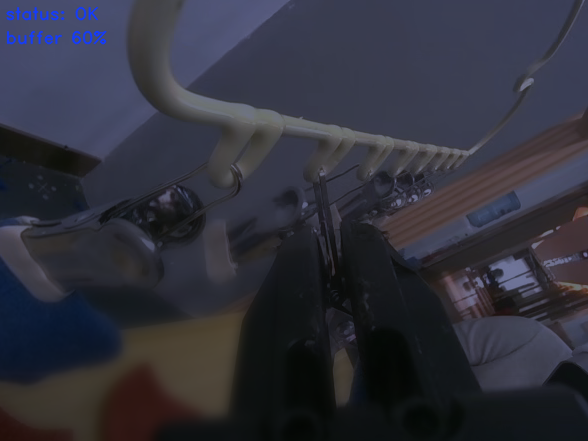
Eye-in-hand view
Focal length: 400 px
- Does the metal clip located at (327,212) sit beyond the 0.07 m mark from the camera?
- yes
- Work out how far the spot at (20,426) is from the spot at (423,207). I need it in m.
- 0.453 m
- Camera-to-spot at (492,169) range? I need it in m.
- 0.503 m
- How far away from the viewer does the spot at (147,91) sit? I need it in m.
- 0.088 m
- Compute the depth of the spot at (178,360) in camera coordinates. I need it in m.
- 0.364 m
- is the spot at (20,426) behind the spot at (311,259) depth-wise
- yes
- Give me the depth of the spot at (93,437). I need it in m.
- 0.269 m
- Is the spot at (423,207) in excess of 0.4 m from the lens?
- yes
